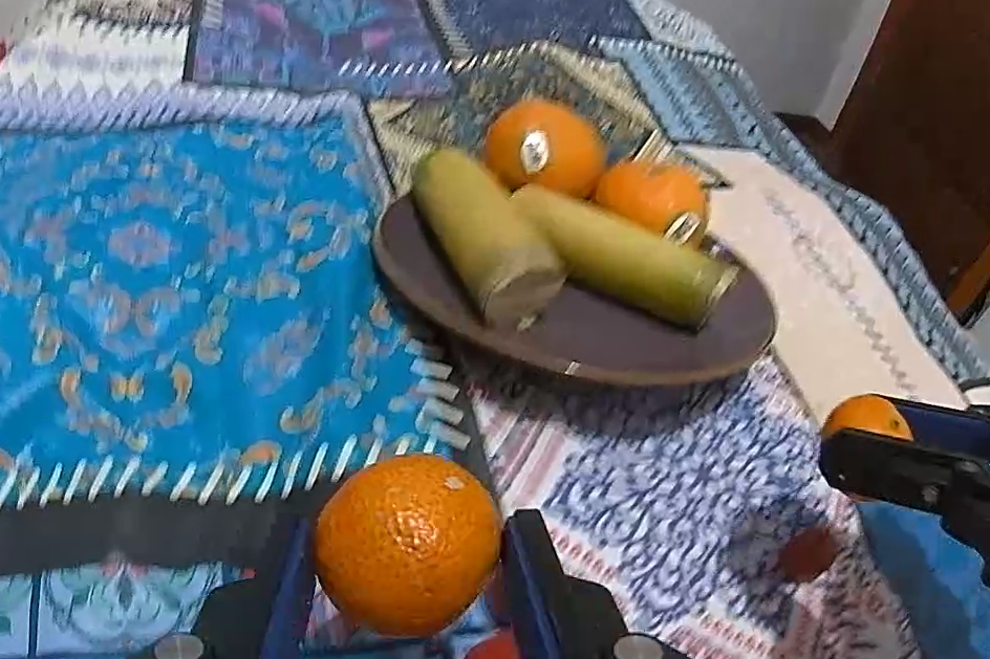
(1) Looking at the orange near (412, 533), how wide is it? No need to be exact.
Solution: Roughly 3 cm.
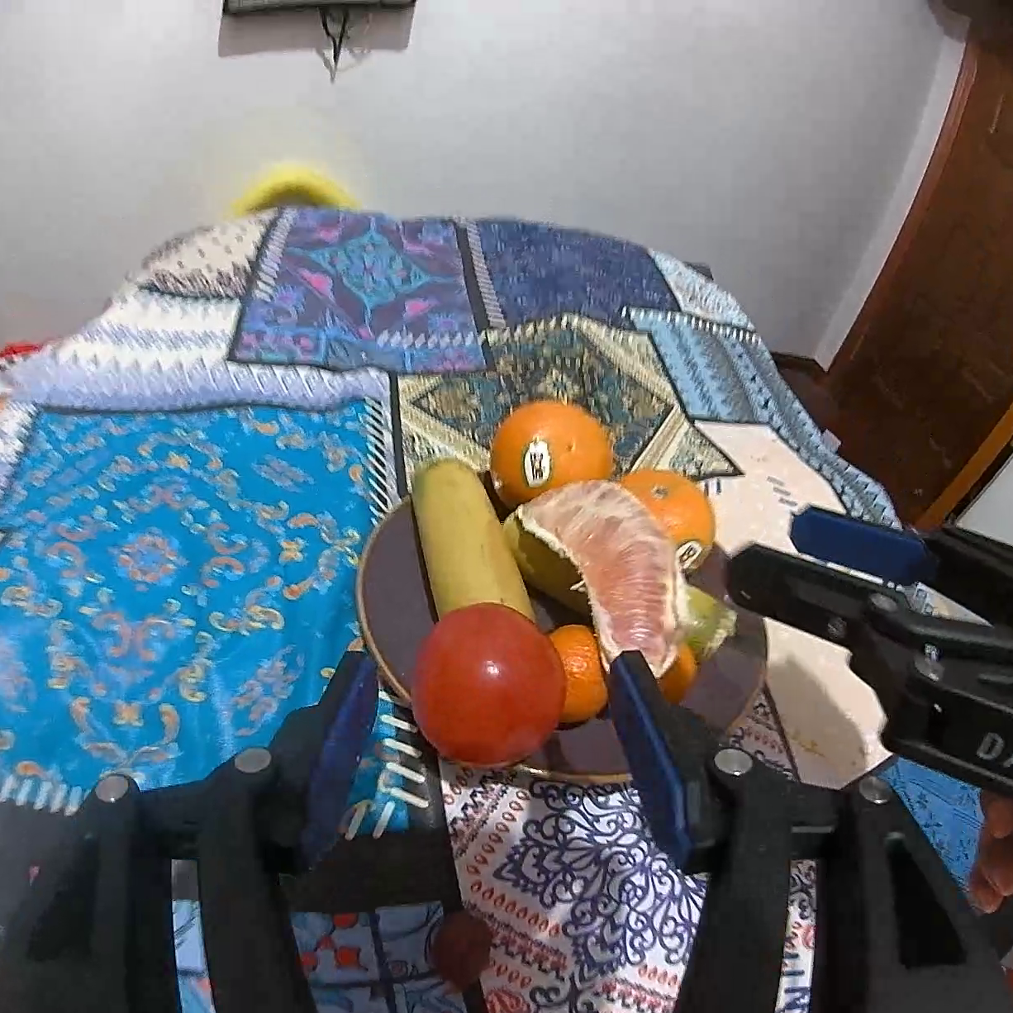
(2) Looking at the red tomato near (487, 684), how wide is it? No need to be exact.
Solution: Roughly 4 cm.
